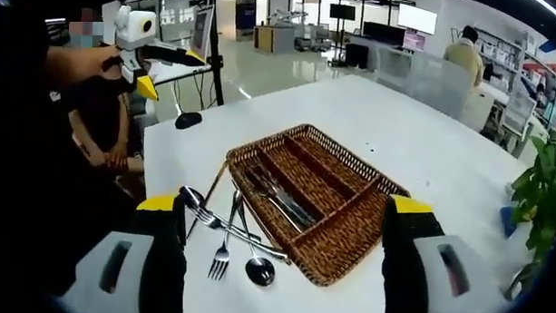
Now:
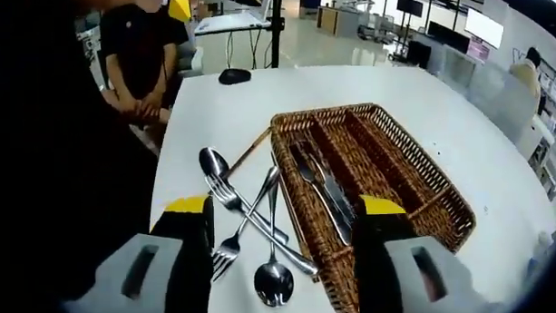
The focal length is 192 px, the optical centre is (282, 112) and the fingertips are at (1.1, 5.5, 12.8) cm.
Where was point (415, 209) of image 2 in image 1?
[349, 198]
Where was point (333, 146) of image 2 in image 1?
[276, 166]
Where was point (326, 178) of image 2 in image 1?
[277, 190]
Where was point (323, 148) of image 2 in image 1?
[270, 168]
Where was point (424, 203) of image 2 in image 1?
[356, 193]
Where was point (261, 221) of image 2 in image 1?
[238, 231]
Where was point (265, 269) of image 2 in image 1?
[251, 263]
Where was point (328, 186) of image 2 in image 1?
[280, 196]
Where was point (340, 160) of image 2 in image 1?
[283, 175]
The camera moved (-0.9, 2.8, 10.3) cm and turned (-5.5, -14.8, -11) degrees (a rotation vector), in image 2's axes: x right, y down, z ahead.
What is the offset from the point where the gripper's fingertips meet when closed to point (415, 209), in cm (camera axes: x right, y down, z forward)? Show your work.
Same point in image 1: (349, 198)
Lens distortion: too large to triangulate
Depth ≈ 21.0 cm
Right of the camera ≈ 20.1 cm
Down from the camera ≈ 14.5 cm
Offset = (right, down, depth) − fingertips = (20.1, 14.5, 21.0) − (1.1, 5.5, 12.8) = (19.0, 9.0, 8.2) cm
Would closing now pinch that exact spot? no
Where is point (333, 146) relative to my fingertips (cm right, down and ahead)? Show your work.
Same point in image 1: (276, 166)
Lens distortion: too large to triangulate
Depth ≈ 30.2 cm
Right of the camera ≈ 8.3 cm
Down from the camera ≈ 5.5 cm
Offset = (right, down, depth) − fingertips = (8.3, 5.5, 30.2) − (1.1, 5.5, 12.8) = (7.2, 0.0, 17.4) cm
Would closing now pinch that exact spot? no
